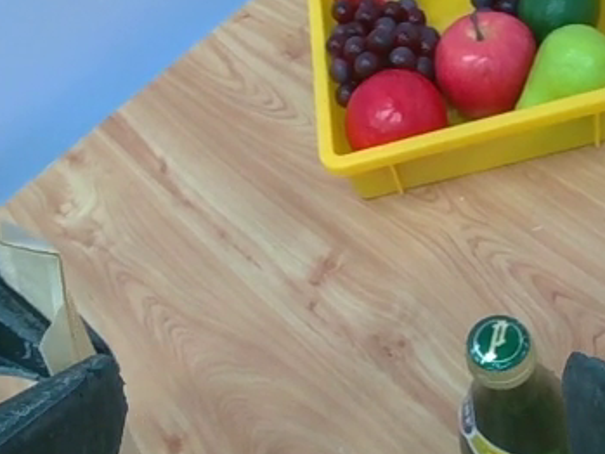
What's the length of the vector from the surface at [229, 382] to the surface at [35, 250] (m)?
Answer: 0.350 m.
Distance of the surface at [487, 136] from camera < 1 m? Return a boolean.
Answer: True
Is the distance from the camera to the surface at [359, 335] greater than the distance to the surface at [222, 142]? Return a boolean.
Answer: False
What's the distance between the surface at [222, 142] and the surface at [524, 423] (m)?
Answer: 0.442 m.
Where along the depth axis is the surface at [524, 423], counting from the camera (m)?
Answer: 0.316 m.
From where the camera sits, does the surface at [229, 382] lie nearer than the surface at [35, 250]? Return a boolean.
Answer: False
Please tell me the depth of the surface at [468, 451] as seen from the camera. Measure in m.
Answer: 0.356 m.
